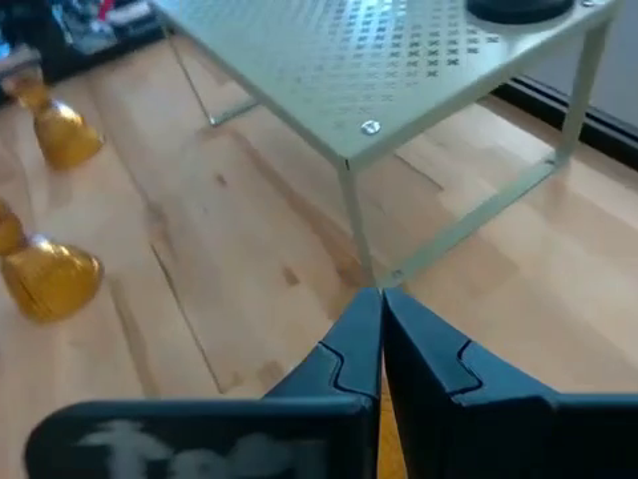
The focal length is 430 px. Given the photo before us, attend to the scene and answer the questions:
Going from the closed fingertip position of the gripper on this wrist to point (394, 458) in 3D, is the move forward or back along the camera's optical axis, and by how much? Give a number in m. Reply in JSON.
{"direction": "forward", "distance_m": 0.134}

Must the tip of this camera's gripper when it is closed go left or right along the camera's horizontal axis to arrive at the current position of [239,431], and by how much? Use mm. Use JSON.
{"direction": "left", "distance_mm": 24}

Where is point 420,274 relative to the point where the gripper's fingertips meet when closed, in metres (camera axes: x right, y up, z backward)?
(0.058, -0.008, -0.208)

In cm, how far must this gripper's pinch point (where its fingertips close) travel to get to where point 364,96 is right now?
16.0

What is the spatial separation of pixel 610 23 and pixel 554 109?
0.381 feet

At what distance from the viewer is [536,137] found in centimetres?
38.1

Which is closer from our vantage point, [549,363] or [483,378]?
[483,378]

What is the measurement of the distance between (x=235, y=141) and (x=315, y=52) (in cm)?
20.9

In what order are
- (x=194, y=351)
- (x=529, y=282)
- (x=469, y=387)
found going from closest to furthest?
(x=469, y=387) → (x=529, y=282) → (x=194, y=351)

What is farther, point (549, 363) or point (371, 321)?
point (549, 363)

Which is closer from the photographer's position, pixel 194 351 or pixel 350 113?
pixel 350 113

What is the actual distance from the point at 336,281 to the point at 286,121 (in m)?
0.13

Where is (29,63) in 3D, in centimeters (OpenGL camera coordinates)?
(-42.1, 25.7, -65.4)

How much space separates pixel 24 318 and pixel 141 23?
19.94 inches

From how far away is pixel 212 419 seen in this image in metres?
0.03

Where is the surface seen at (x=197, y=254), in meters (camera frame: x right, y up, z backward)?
(-0.102, -0.013, -0.374)

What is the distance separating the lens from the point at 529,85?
405 millimetres

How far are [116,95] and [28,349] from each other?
1.209 ft

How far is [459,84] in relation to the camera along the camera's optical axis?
0.23 metres

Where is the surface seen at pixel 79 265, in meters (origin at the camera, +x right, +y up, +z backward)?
(-0.196, -0.021, -0.366)

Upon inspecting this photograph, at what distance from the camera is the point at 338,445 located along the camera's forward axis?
34mm

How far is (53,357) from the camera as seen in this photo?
337 millimetres

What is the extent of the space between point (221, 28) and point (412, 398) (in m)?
0.33

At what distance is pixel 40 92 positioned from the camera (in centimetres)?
46.2

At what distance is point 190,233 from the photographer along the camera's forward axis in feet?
1.29

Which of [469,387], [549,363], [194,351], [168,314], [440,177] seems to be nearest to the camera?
[469,387]

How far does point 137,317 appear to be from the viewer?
1.135 ft
